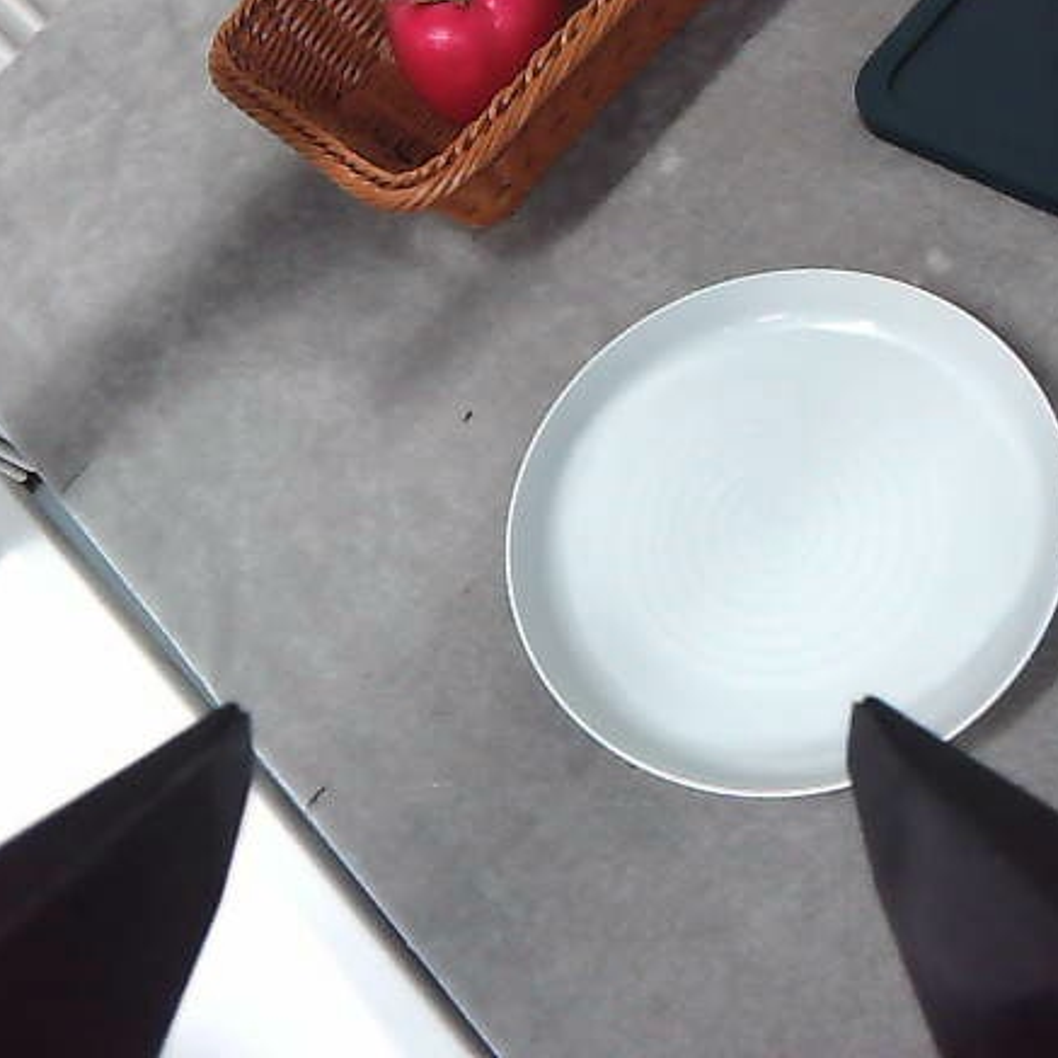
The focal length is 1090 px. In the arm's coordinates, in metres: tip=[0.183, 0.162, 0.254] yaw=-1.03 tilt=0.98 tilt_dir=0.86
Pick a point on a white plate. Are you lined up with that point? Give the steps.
White plate: pixel (790, 507)
Where the gripper would land if lowered vertically: (894, 971)
Offset right in the image ≈ -0.011 m
Offset up in the image ≈ 0.143 m
Image right, in the arm's axes = (cos(yaw), sin(yaw)) = (cos(-1.03), sin(-1.03)) = (0.515, -0.857)
Image up, in the arm's axes = (-sin(yaw), cos(yaw)) = (0.857, 0.515)
Move = offset right · image right + offset up · image up = -0.011 · (0.515, -0.857) + 0.143 · (0.857, 0.515) = (0.117, 0.083) m
Goal = tip + move = (0.183, 0.162) + (0.117, 0.083) = (0.300, 0.245) m
Distance to move = √(0.117² + 0.083²) = 0.143 m
Lined up (within 0.02 m)? 0.143 ≥ 0.02, so no
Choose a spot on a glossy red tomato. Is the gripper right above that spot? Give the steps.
Glossy red tomato: pixel (473, 3)
Where the gripper would land if lowered vertically: (894, 971)
Offset right in the image ≈ -0.098 m
Offset up in the image ≈ 0.352 m
Image right, in the arm's axes = (cos(yaw), sin(yaw)) = (cos(-1.03), sin(-1.03)) = (0.515, -0.857)
Image up, in the arm's axes = (-sin(yaw), cos(yaw)) = (0.857, 0.515)
Move = offset right · image right + offset up · image up = -0.098 · (0.515, -0.857) + 0.352 · (0.857, 0.515) = (0.251, 0.265) m
Goal = tip + move = (0.183, 0.162) + (0.251, 0.265) = (0.434, 0.427) m
Distance to move = √(0.251² + 0.265²) = 0.365 m
Lined up (within 0.02 m)? 0.365 ≥ 0.02, so no
